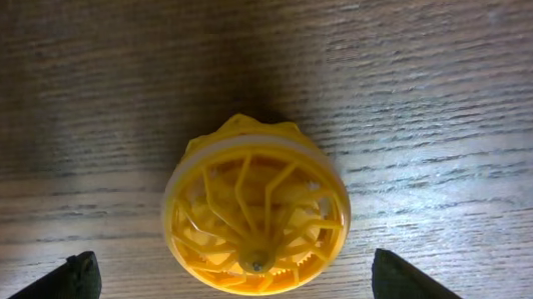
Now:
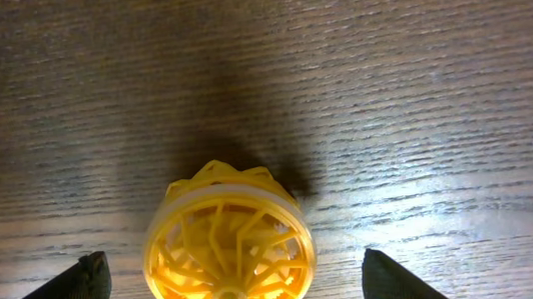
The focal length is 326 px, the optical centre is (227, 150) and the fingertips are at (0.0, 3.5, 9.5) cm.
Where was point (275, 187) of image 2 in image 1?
[306, 141]
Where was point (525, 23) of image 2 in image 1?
out of view
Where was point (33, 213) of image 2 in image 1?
[47, 171]
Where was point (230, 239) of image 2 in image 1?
[258, 195]
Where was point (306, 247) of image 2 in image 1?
[339, 206]
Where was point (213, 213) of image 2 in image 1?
[240, 166]
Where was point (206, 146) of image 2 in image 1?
[231, 98]
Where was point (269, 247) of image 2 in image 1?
[299, 205]
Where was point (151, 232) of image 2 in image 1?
[172, 187]
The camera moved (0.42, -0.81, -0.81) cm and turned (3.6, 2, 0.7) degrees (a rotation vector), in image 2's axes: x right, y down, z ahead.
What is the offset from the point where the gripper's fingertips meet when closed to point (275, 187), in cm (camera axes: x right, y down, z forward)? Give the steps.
Match in image 1: (306, 141)
Lens distortion: small
Corrected for the turn = (306, 141) rotated by (-3.6, -2, -0.7) degrees = (294, 161)
Shift in y = 161 - 187 = -26 px
Pixels from centre = 161 - 150 = 11 px
Depth = (focal length * move down - pixels from centre * move ahead) / shift = (326 * (-0.81) - 11 * (-0.81)) / (-26) = (-264.06 - (-8.91)) / (-26) = -255.15 / (-26) = 9.8 cm
Right of the camera = (x - centre x) * depth / focal length = (275 - 227) * 9.8 / 326 = 1.4 cm
Down from the camera = (y - centre y) * depth / focal length = (187 - 150) * 9.8 / 326 = 1.1 cm
Offset = (right, down, depth) - fingertips = (1.4, 1.1, 9.8) - (0.0, 3.5, 9.5) = (1.4, -2.4, 0.3) cm
Would the fingertips close on that exact spot? no
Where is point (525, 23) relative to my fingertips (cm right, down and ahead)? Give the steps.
Match in image 1: out of view, so can't triangulate
Depth by eye ≈ 9.4 cm
Right of the camera = (x - centre x) * depth / focal length = (525 - 227) * 9.4 / 326 = 8.6 cm
Down from the camera = (y - centre y) * depth / focal length = (23 - 150) * 9.4 / 326 = -3.7 cm
Offset = (right, down, depth) - fingertips = (8.6, -3.7, 9.4) - (0.0, 3.5, 9.5) = (8.6, -7.2, -0.1) cm
Would the fingertips close on that exact spot? no
